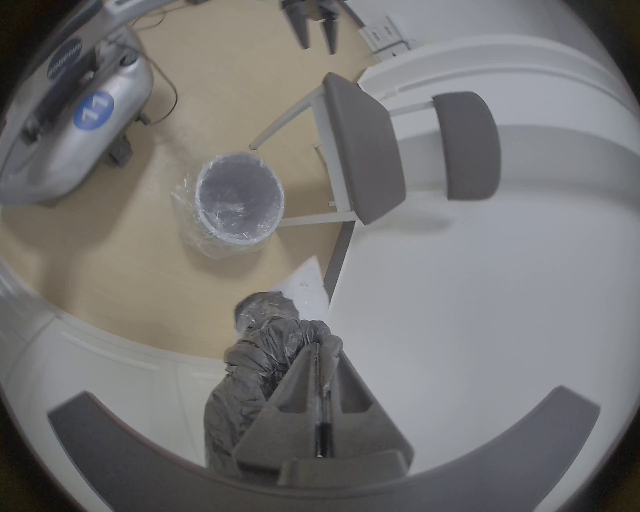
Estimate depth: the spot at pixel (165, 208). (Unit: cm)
41.6cm

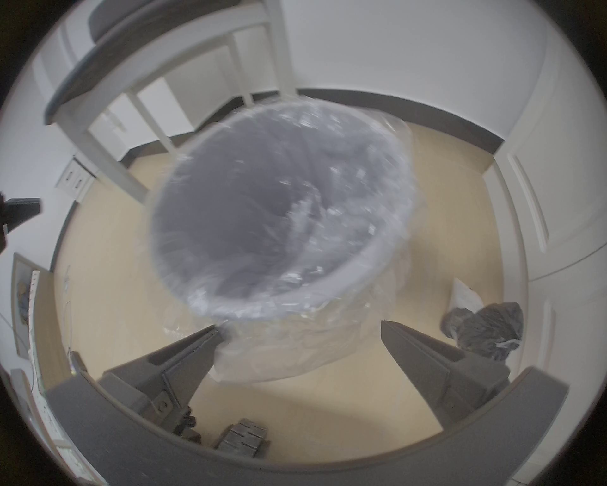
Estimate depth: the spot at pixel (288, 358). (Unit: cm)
26.7cm

